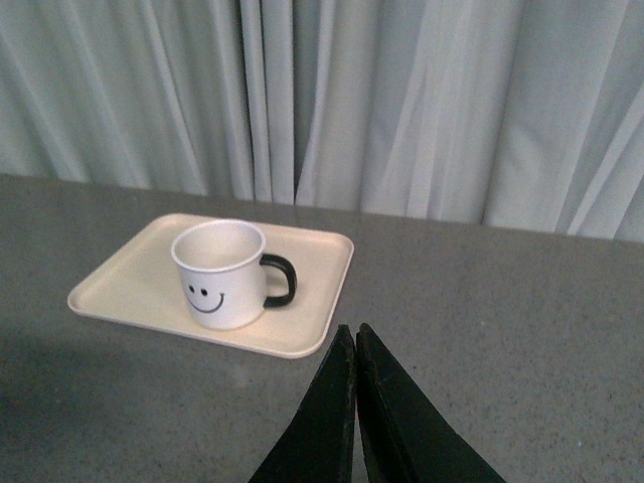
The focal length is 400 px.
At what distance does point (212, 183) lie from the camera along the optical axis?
2.340ft

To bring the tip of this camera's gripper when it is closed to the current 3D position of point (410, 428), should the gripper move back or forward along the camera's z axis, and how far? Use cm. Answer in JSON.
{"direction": "back", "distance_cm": 3.5}

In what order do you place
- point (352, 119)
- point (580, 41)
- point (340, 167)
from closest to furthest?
point (580, 41) → point (352, 119) → point (340, 167)

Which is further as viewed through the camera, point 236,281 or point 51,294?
point 51,294

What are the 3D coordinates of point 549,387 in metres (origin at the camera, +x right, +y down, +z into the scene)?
(0.207, 0.129, 0.361)

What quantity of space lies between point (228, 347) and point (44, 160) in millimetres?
658

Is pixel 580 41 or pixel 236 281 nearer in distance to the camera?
pixel 236 281

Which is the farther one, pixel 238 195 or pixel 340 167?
pixel 238 195

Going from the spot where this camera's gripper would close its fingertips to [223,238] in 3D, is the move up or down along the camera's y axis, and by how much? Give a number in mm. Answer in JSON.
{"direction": "up", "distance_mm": 31}

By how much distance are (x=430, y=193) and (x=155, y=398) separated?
1.488 feet

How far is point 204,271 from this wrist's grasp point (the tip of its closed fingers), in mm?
292

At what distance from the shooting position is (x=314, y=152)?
61.0cm

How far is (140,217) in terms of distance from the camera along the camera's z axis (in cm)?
64.7

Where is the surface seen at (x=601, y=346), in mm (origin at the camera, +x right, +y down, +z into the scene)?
(283, 102, 402)

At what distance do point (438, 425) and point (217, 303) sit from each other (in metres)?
0.351

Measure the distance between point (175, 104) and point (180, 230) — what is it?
0.644 ft

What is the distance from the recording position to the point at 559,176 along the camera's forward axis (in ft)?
1.691

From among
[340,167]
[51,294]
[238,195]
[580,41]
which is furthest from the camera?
[238,195]

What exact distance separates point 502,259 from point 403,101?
24.7 centimetres

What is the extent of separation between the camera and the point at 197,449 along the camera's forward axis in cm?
31.6

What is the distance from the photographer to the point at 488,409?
1.130ft

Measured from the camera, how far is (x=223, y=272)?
14.64 inches

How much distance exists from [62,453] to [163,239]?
1.060 feet

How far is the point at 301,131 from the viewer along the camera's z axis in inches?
23.88

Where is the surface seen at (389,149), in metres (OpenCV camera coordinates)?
(0.095, -0.136, 0.564)

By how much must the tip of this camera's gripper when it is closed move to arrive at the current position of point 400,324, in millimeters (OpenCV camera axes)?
(77, 62, 333)

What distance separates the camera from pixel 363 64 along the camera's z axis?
1.757 ft
